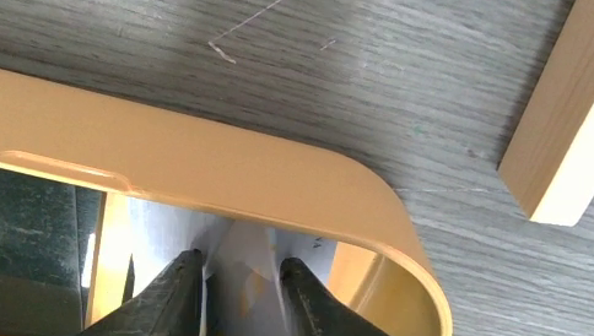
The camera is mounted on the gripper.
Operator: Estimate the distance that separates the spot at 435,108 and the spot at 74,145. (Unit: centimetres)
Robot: 8.9 cm
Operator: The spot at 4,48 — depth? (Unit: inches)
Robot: 5.0 in
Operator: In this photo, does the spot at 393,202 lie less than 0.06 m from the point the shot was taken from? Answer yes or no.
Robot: No
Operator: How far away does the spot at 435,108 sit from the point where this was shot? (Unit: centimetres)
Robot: 14.2 cm
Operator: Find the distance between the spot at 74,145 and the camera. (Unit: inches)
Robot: 4.1 in
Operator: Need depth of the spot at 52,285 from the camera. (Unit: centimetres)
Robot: 15.2 cm
